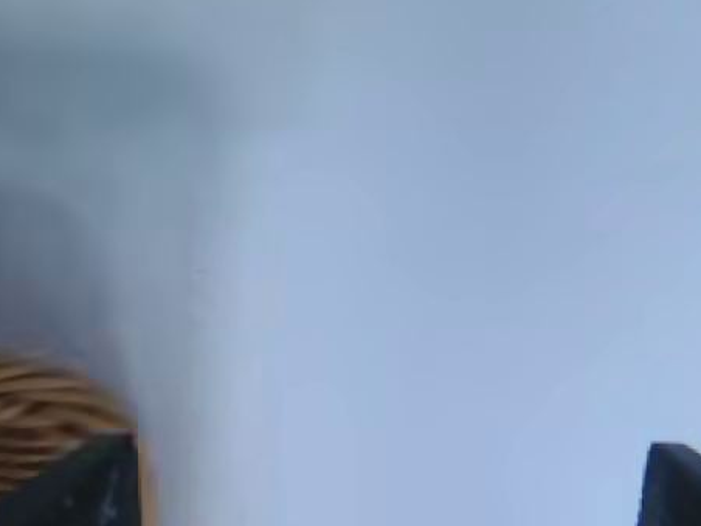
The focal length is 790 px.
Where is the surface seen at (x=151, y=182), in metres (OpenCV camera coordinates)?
(-0.070, -0.028, 0.288)

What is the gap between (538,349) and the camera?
0.292m

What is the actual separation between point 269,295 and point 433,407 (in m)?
0.073

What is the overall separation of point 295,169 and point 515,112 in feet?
0.271

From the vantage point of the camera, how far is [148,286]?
290 millimetres

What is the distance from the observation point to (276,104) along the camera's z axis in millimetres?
288

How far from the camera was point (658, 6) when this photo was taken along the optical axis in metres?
0.289

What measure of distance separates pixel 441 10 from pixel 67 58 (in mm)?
132

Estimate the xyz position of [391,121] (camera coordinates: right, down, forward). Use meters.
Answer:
(0.015, -0.051, 0.289)

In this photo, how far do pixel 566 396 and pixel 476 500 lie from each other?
0.169 feet

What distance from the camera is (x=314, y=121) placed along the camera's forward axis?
0.289m

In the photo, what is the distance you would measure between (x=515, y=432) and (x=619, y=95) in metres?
0.130

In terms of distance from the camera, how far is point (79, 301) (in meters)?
0.290

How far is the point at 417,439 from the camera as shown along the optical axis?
0.293 m

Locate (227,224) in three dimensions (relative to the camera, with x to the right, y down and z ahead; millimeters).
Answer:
(-44, -14, 289)

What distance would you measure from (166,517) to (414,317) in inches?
4.58

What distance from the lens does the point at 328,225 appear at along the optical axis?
0.290 meters

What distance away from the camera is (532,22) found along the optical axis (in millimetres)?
289
